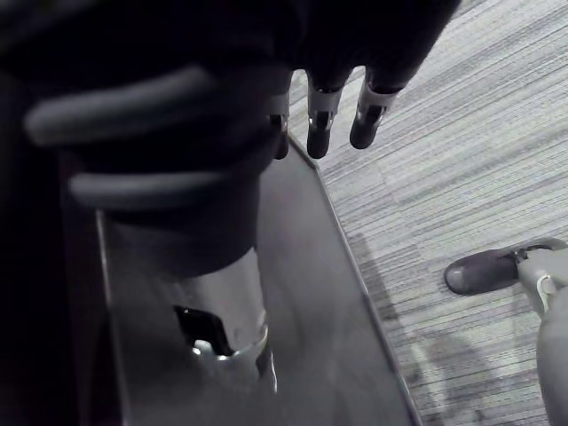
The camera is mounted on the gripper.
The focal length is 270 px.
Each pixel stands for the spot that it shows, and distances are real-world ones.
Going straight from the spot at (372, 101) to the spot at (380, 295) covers 52.1 cm.
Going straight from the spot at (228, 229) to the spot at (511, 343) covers 62.4 cm.
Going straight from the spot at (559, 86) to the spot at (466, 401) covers 61.8 cm.
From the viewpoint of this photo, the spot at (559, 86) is 49.6 cm away.
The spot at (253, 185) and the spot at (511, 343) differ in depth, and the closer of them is the spot at (253, 185).
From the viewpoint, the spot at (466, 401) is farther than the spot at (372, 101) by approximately 34.6 cm.
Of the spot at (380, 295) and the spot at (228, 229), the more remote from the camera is the spot at (380, 295).
